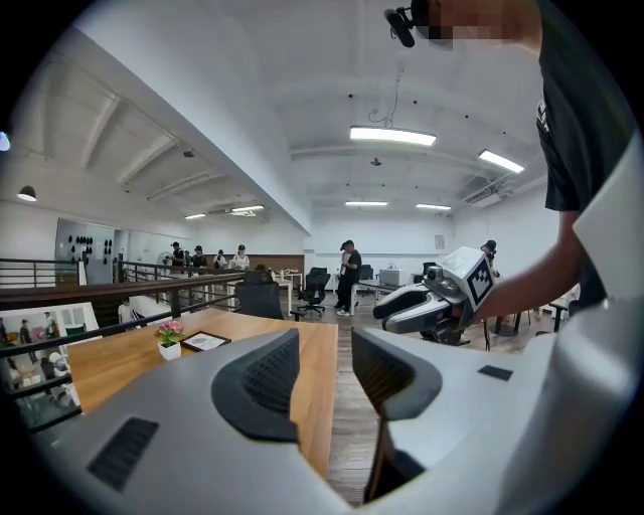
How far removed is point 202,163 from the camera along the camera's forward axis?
8.683ft

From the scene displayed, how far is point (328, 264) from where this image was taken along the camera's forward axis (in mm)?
5188

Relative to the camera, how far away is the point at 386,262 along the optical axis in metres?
5.09

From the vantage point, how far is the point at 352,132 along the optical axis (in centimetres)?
157.0

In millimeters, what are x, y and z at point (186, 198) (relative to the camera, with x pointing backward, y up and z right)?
(-3966, 1956, -4631)

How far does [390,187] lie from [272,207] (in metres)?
3.47

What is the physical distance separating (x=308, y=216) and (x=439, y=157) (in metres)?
3.81

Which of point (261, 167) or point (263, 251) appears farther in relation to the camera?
point (263, 251)

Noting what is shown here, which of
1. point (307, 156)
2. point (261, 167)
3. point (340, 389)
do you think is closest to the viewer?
point (340, 389)

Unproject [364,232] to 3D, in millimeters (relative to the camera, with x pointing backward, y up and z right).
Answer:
(-5108, 800, 1447)

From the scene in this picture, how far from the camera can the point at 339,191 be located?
4.41 meters

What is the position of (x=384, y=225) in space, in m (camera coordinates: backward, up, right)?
(-5.069, 1.062, 2.180)

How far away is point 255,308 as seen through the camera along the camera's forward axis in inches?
58.15

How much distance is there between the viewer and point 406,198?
14.874 feet

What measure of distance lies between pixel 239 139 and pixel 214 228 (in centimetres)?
490.7

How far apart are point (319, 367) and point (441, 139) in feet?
12.71

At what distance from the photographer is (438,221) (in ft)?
16.31

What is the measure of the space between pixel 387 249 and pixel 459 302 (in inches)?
210.65

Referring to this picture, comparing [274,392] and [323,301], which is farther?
[323,301]

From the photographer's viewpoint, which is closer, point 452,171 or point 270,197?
point 270,197

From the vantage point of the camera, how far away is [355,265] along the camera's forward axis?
2.99 metres

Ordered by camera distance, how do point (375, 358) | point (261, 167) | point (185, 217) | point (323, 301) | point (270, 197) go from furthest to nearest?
point (185, 217) > point (323, 301) > point (270, 197) > point (261, 167) > point (375, 358)

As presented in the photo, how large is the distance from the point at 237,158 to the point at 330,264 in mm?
4251
